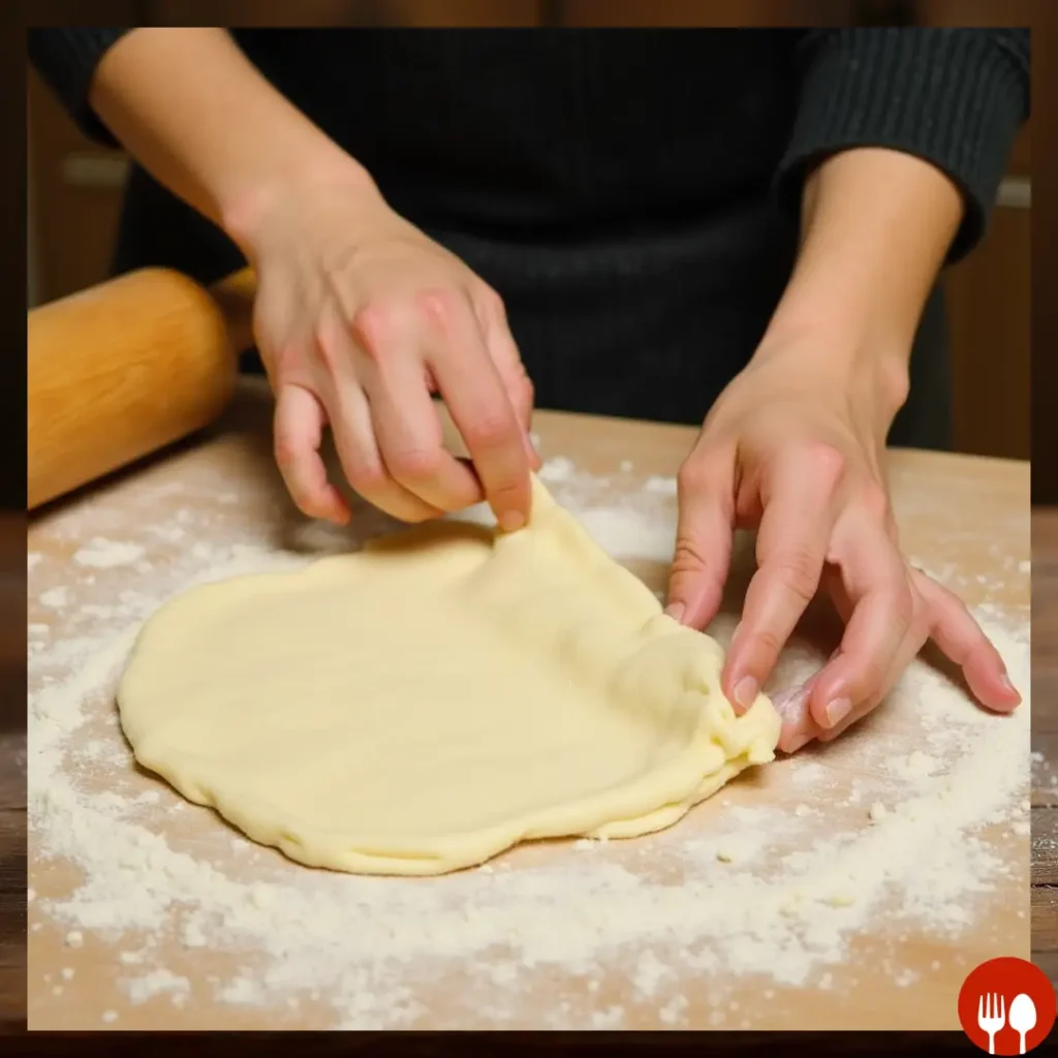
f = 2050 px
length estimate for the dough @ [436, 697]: 0.255 m.
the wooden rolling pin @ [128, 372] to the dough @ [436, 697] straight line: 0.285 m.
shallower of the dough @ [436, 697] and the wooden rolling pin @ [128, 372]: The dough.
